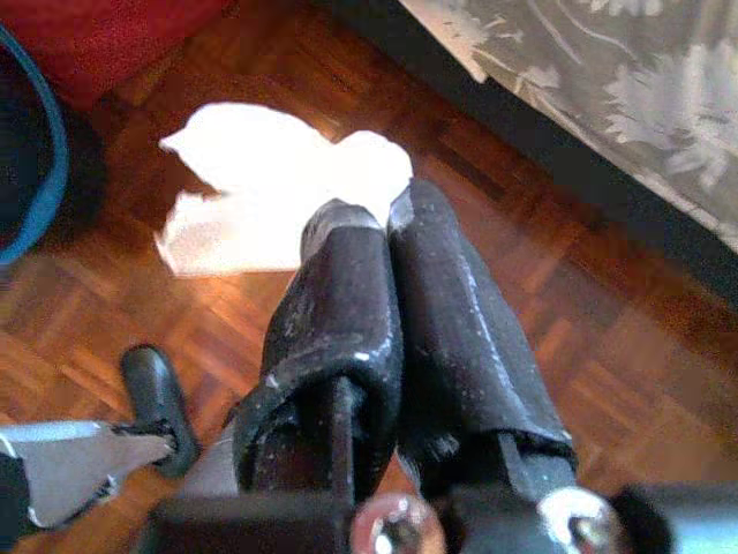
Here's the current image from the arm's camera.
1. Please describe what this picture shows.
Two dark gripper fingers reach towards a bright white, crumpled, tissue-like item on a brown parquet floor, with a floral-patterned fabric at the upper right, a red object at the upper left and a grey and black object at the lower left.
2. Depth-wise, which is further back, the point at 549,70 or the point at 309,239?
The point at 549,70
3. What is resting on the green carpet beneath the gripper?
The floor is not green carpet but brown wood-patterned parquet, and a crumpled white item rests on it.
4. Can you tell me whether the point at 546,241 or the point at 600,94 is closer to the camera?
The point at 600,94
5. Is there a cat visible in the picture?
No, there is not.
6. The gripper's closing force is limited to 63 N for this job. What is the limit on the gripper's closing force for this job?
The closing force is limited to 63 N.
